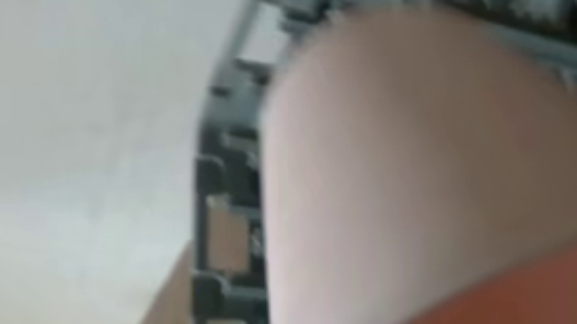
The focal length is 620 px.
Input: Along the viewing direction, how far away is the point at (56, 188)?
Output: about 78.8 centimeters
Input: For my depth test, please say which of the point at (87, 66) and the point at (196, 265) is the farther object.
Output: the point at (87, 66)
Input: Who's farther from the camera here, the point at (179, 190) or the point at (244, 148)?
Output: the point at (179, 190)
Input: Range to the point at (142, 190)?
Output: about 79.3 centimeters
